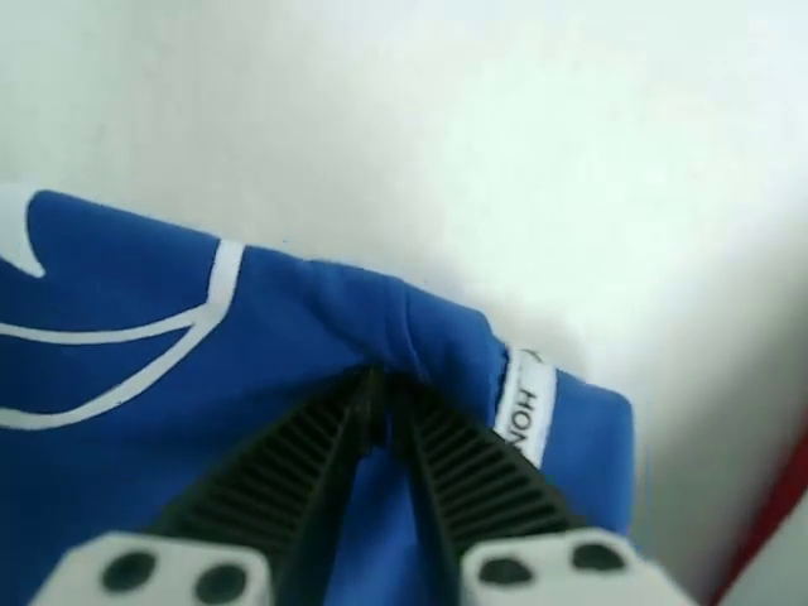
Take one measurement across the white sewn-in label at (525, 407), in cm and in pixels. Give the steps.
Physical size ≈ 1.2 cm
Opposite edges: (498, 402), (552, 412)
Size in pixels = √((552 − 498)² + (412 − 402)²) = 55 px
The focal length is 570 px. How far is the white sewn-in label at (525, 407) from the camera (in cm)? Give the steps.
Depth = focal length × physical size / size in pixels = 570 × 1.2 / 55 = 12.4 cm
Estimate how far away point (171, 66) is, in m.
0.117
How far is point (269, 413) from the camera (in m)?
0.125
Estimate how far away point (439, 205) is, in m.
0.123
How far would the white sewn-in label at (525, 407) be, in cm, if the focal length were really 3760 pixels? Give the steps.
Depth = focal length × physical size / size in pixels = 3760 × 1.2 / 55 = 82.0 cm
